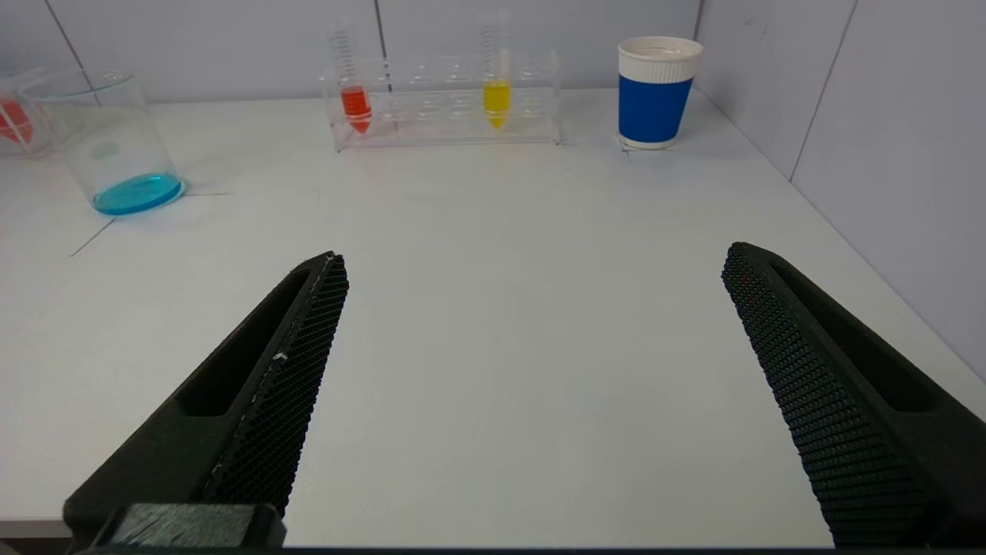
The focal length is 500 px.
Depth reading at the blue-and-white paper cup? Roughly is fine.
440 millimetres, roughly.
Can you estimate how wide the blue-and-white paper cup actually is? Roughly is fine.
I'd say 63 millimetres.
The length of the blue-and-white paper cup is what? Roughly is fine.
I'd put the blue-and-white paper cup at 108 millimetres.
